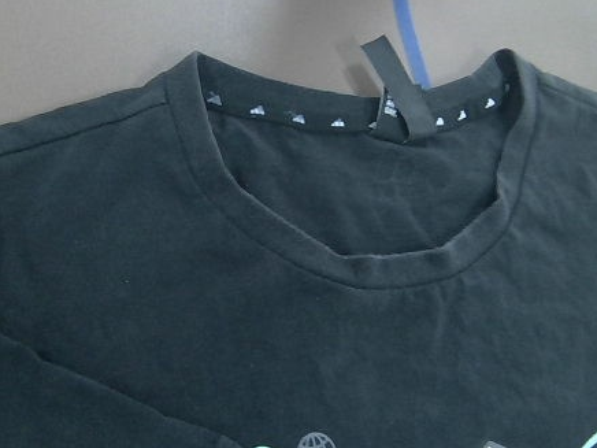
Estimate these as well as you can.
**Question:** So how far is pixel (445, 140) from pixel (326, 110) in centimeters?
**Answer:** Roughly 6.9 cm in a straight line.

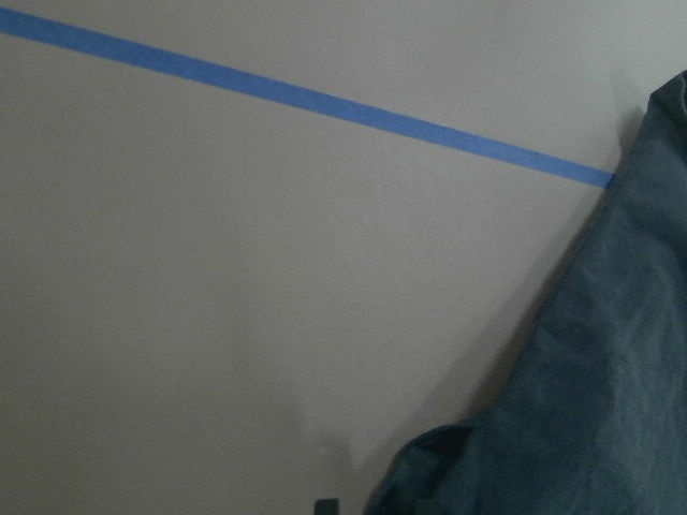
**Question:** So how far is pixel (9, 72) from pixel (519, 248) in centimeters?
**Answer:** Roughly 21.2 cm in a straight line.

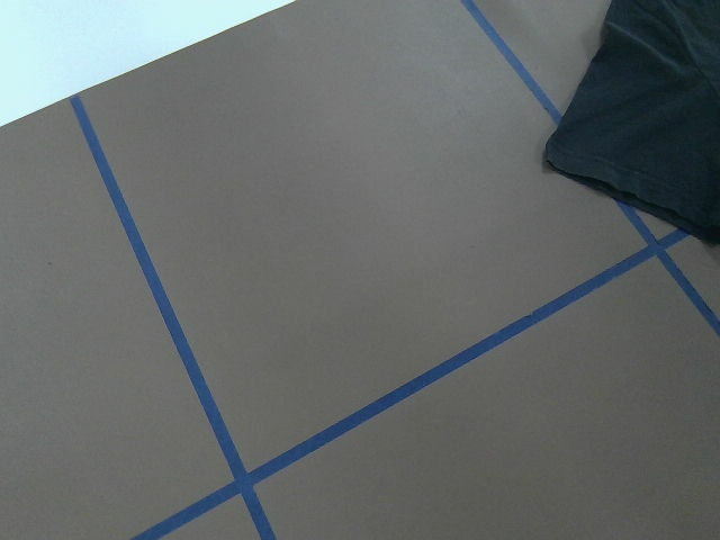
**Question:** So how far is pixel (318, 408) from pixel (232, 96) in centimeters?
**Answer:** Roughly 31.0 cm in a straight line.

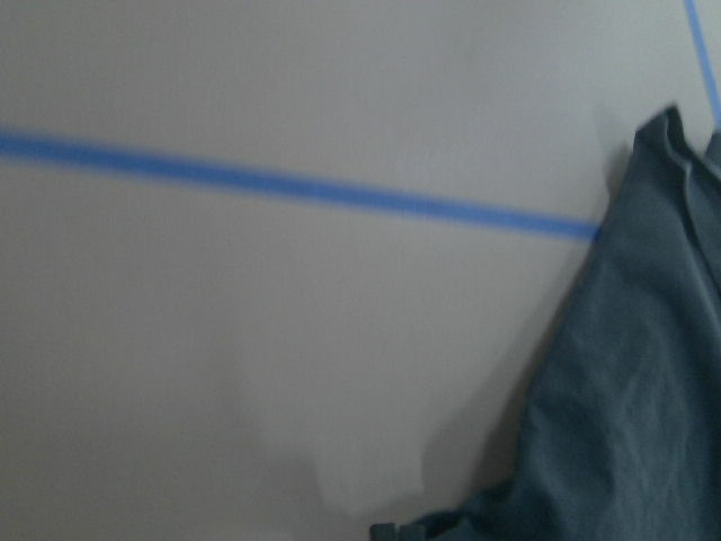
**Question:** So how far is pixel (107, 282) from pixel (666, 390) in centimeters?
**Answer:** Roughly 24.4 cm in a straight line.

